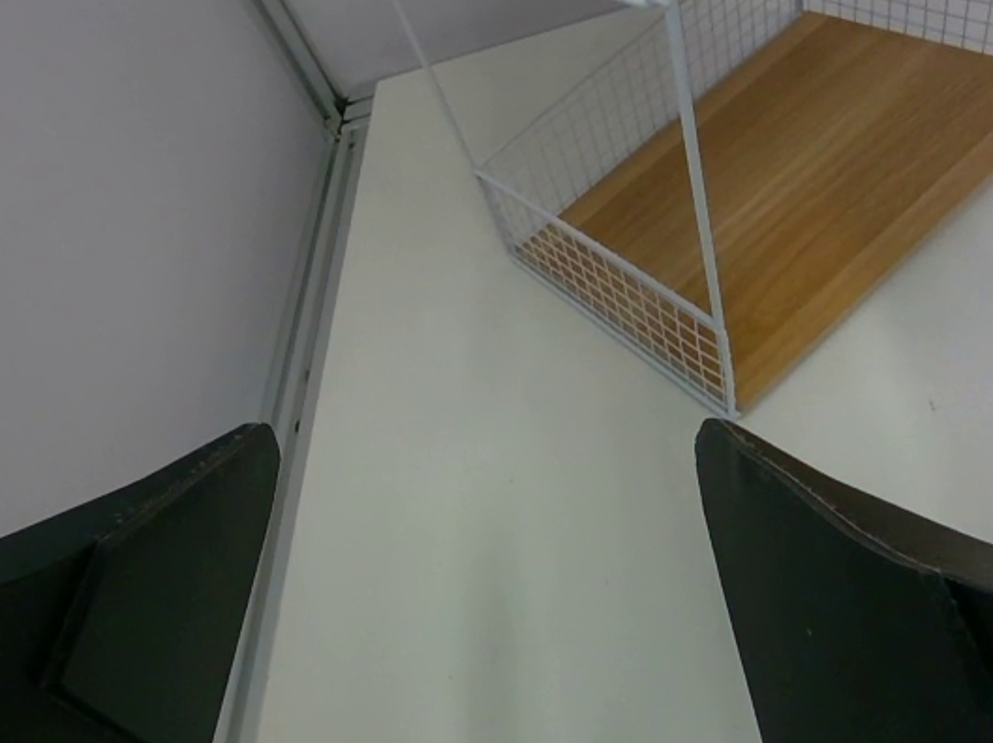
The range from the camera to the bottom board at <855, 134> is 45.3 cm.
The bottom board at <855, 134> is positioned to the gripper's right.
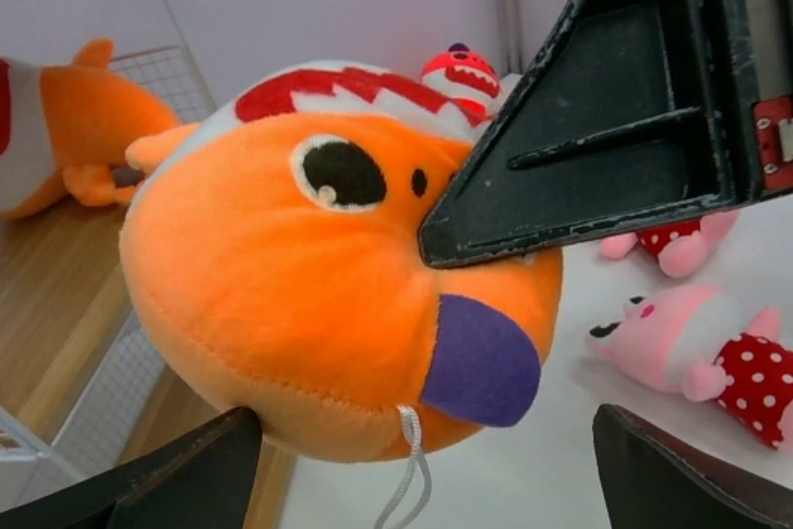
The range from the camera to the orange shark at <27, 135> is 39.4 cm.
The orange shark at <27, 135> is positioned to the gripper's left.
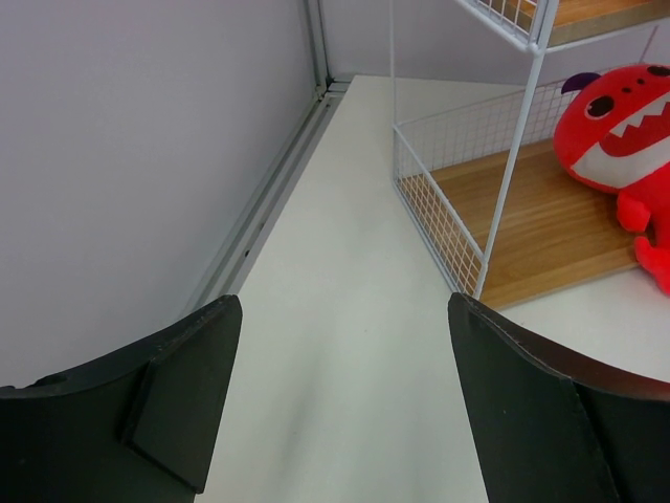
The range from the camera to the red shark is 36.8 cm.
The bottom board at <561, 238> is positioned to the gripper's right.
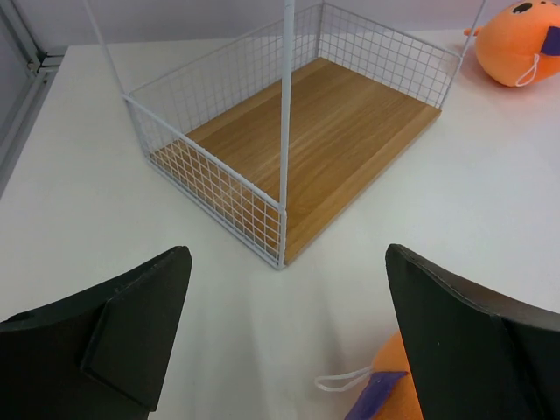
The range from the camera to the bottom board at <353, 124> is 39.6 cm.
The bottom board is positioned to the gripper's right.
